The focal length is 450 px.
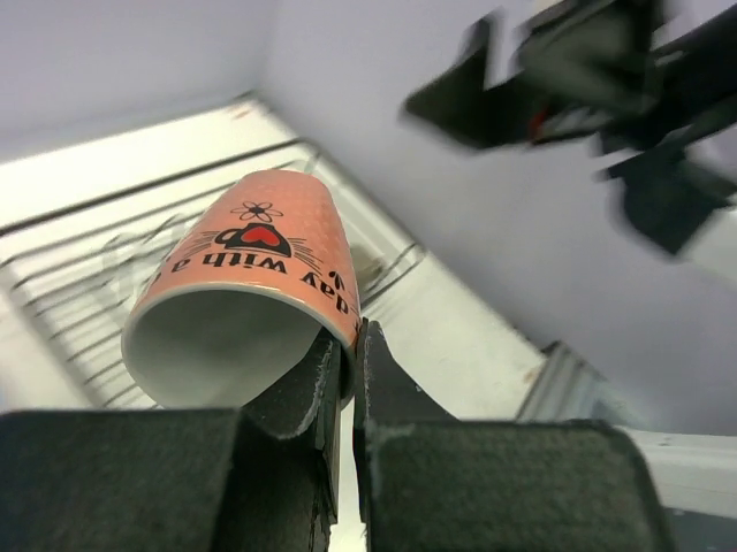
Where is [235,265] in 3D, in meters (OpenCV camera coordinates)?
(-0.036, -0.004, 0.114)

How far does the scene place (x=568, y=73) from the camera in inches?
8.77

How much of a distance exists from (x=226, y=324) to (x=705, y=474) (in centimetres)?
38.4

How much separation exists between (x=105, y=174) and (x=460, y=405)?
0.573 metres

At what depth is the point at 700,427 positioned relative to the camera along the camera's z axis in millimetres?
682

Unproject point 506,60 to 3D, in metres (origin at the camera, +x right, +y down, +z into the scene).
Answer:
(0.178, -0.300, 0.610)

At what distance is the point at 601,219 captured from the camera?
628mm

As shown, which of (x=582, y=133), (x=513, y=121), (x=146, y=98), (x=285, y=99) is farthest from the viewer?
(x=285, y=99)

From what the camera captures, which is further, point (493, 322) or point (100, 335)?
point (493, 322)

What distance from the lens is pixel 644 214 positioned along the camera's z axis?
315 mm

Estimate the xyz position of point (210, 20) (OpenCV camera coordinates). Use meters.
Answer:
(-0.253, -0.396, 0.678)

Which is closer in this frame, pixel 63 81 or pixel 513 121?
pixel 513 121

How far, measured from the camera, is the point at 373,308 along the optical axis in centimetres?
64.6

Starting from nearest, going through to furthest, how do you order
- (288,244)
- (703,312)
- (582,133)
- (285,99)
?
(288,244) → (582,133) → (703,312) → (285,99)

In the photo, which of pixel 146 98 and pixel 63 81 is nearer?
pixel 63 81

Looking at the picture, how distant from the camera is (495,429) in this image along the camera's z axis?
0.036 metres

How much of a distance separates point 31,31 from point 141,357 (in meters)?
0.581

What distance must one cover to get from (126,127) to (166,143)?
63 millimetres

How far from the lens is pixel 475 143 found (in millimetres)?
323

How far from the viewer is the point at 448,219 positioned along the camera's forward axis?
2.532ft

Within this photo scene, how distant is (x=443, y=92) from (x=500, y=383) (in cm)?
47.0

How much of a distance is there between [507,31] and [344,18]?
27.0cm

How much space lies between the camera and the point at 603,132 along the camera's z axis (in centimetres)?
32.2
